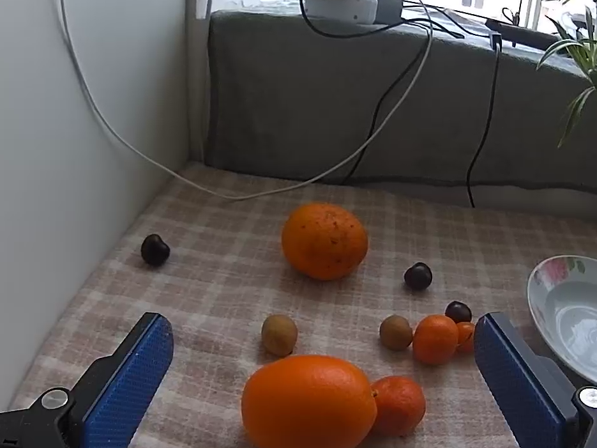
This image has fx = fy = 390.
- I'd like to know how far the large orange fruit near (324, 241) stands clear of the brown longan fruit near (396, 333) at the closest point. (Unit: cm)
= 5.5
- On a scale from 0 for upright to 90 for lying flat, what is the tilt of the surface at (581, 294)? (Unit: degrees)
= 65
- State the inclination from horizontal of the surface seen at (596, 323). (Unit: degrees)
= 3
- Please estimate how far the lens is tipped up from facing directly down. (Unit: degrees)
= 55
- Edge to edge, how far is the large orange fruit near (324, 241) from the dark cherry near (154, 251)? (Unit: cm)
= 10.6
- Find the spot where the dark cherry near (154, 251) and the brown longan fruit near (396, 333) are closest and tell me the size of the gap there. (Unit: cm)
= 19.5
